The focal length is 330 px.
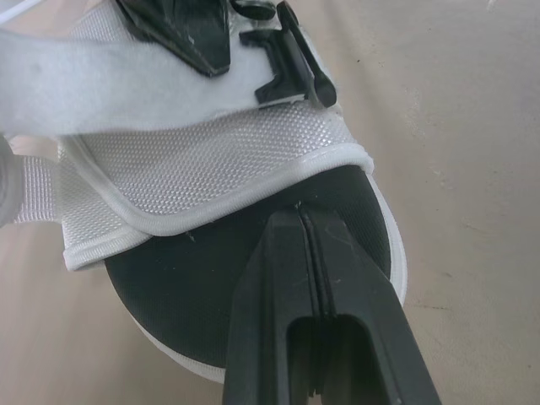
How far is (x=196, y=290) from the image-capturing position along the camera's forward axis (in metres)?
0.100

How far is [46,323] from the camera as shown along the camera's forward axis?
147 mm

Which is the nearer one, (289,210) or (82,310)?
(289,210)

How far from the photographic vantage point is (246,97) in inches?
3.61

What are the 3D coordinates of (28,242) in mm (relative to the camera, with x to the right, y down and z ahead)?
(-138, 23, 185)

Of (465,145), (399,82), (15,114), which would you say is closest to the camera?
(15,114)

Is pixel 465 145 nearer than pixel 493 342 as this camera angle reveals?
No

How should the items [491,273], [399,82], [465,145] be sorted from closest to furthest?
[491,273] < [465,145] < [399,82]

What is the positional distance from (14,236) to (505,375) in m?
0.240

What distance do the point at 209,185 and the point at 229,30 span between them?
0.045m

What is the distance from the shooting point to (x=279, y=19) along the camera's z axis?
0.098m

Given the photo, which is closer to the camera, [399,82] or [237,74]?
[237,74]

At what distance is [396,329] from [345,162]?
5.3 cm

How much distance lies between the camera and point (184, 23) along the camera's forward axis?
87 mm

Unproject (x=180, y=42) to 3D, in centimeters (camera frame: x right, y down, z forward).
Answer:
(-2.4, -4.2, 8.7)

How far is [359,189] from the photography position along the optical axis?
3.92 inches

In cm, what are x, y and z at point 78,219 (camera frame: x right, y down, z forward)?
(-6.9, 0.6, 11.7)

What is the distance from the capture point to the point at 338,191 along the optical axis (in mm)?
96

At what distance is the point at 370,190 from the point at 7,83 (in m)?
0.098

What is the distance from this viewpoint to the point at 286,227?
77mm

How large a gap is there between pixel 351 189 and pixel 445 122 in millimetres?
62

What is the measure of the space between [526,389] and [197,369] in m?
0.085

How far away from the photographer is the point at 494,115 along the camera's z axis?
0.125m
